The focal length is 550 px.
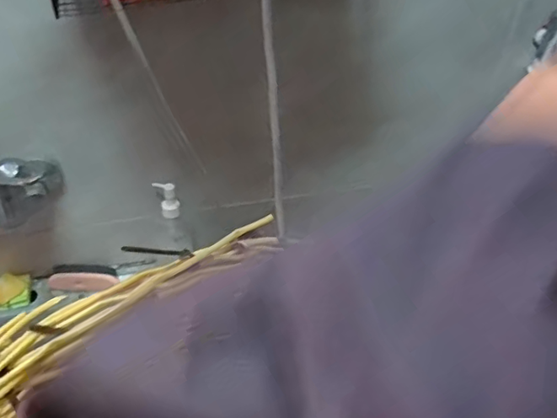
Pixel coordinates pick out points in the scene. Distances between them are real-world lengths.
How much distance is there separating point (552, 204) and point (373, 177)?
0.679m

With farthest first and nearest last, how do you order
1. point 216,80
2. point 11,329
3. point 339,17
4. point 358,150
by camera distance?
point 358,150 > point 339,17 > point 216,80 > point 11,329

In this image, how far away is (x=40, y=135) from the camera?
2.231ft

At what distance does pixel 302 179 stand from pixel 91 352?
1.853 feet

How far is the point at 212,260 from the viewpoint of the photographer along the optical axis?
406 mm

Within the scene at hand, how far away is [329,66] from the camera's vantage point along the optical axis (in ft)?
2.580

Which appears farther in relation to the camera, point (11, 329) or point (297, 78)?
point (297, 78)

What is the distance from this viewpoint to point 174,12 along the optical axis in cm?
61.6

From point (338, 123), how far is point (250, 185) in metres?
0.170

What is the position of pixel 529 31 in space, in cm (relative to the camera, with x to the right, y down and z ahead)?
(32.1, -23.4, 78.3)

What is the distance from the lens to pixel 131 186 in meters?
0.759

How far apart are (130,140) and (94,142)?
0.048m

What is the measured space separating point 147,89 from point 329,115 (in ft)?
0.920

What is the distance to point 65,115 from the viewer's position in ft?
2.205

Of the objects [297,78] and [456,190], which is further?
[297,78]

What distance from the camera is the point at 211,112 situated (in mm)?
695

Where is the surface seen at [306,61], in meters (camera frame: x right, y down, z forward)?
(0.036, -0.209, 0.791)

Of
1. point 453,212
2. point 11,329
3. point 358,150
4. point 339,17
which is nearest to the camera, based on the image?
point 453,212

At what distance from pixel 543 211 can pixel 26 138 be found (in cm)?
65.3

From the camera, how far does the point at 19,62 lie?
60.1cm

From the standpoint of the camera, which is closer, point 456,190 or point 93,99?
point 456,190

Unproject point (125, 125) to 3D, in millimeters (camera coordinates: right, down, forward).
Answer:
(-202, -111, 700)

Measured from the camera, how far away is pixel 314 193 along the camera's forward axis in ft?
2.860
